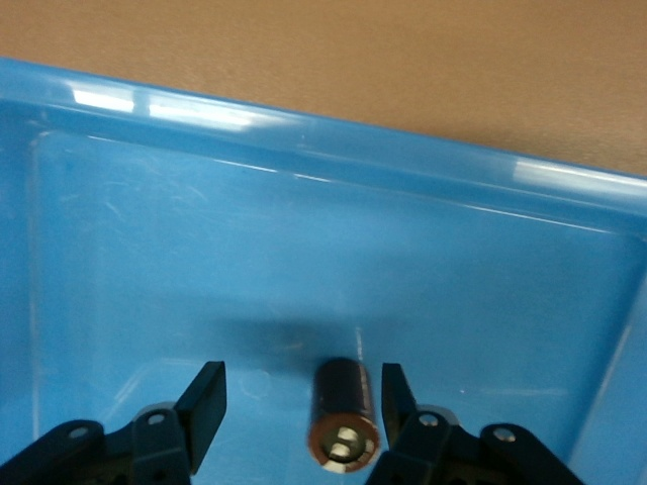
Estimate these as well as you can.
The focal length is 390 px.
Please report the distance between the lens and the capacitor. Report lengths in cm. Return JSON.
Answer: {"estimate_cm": 14.8}
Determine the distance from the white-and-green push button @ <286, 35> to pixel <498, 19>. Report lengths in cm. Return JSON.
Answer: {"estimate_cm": null}
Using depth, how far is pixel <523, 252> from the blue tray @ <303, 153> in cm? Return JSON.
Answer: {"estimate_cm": 11.2}
